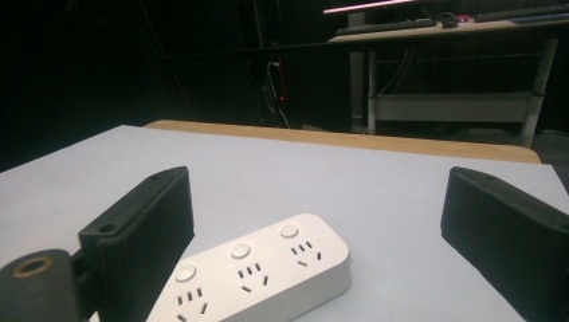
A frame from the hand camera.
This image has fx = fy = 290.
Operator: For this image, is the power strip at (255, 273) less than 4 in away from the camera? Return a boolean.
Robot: False
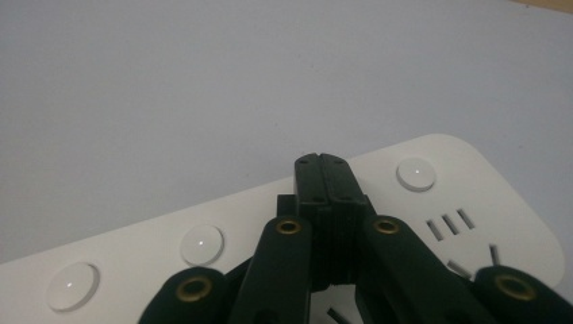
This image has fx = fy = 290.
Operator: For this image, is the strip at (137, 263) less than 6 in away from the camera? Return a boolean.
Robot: True
